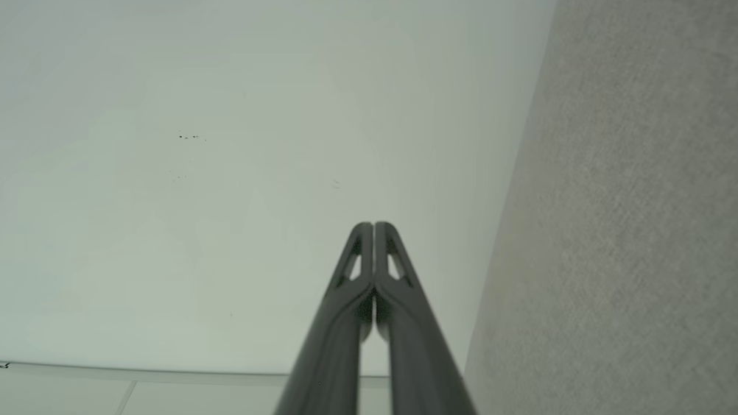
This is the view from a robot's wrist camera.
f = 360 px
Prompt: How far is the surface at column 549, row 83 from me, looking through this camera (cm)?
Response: 29.3 centimeters, roughly.

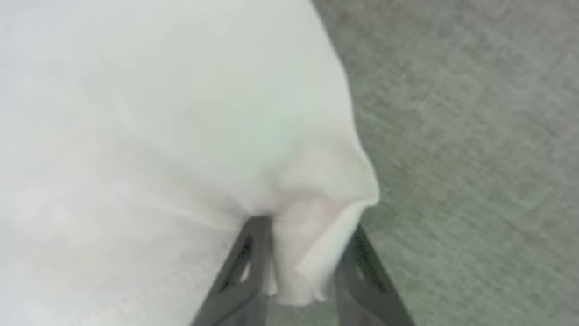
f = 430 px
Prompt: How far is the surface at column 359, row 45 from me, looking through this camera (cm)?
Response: 7.4 centimeters, roughly.

